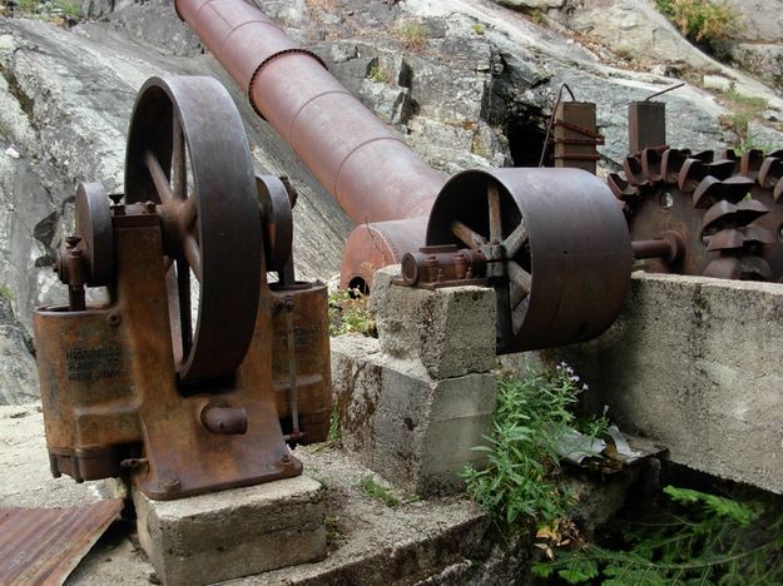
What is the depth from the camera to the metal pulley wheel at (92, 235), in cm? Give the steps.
Edge pixels: (90, 182), (99, 287)
Real size across the line of sight ~ 31.4 cm
Apparent size = sqrt((99 - 90)**2 + (287 - 182)**2) = 105 px
Focal length ~ 830 px
Depth = focal length * real size / apparent size = 830 * 31.4 / 105 = 248.2 cm
